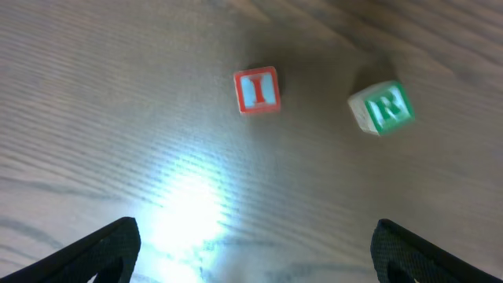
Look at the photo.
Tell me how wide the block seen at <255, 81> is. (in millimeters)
Looks like 30 millimeters.
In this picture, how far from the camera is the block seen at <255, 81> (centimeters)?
18.1 centimeters, roughly.
